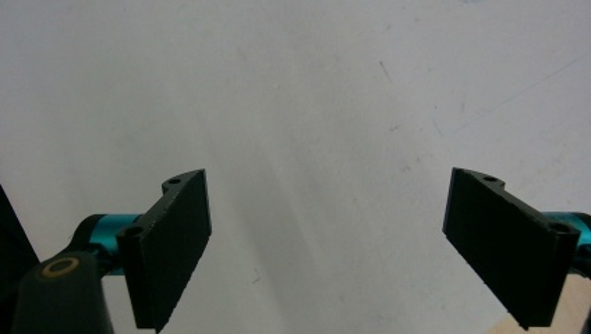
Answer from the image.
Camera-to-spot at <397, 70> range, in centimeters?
20.5
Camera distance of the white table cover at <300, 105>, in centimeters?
19.5
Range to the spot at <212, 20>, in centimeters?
19.4
